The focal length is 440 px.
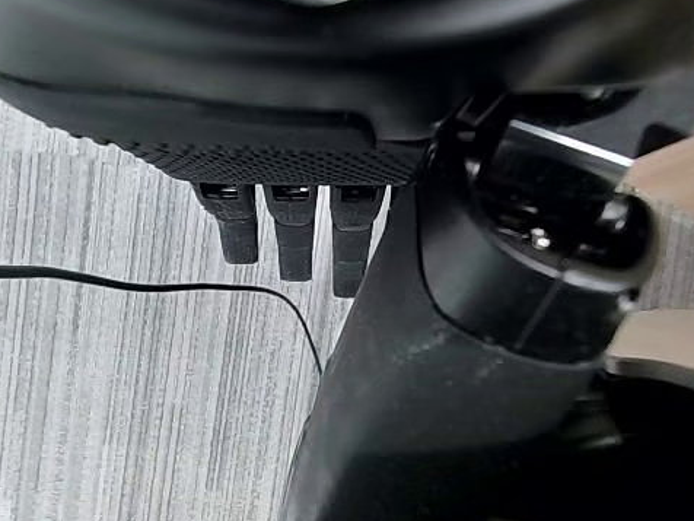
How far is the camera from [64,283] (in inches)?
25.29

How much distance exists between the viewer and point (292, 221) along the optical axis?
5.46 inches

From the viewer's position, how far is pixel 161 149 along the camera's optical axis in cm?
7.0

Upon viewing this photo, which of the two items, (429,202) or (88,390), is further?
(88,390)

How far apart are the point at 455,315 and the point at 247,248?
104mm

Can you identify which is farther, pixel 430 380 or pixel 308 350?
pixel 308 350

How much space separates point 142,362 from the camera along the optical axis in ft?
2.106

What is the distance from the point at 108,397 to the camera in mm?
640

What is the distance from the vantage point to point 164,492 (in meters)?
0.640

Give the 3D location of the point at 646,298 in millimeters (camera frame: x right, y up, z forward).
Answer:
(364, -46, 551)

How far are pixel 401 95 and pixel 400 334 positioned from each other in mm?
34

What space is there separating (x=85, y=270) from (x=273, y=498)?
1.428 ft

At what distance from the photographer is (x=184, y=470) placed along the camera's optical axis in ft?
2.104

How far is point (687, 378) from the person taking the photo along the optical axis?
66 millimetres

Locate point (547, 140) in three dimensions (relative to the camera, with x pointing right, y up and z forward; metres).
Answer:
(0.026, 0.015, 0.058)

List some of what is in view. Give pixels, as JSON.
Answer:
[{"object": "grey carpet", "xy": [64, 409]}]

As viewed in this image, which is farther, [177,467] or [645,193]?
[177,467]

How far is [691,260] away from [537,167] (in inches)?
24.61
